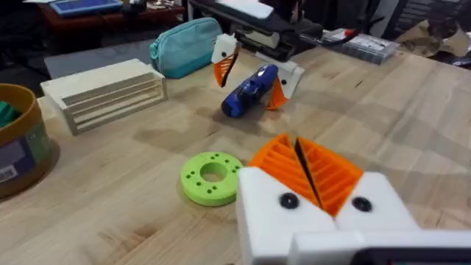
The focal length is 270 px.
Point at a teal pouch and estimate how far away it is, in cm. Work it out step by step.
Pixel: (182, 48)
Endpoints: (176, 27), (197, 68)
Apparent size = sqrt((197 - 176)^2 + (68 - 27)^2) = 46 px
Actual size ≈ 10.3 cm
Depth = focal length * actual size / apparent size = 270 * 10.3 / 46 = 60.5 cm
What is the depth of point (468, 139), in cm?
49.4
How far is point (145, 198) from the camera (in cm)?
35.0
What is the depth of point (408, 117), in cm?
54.5
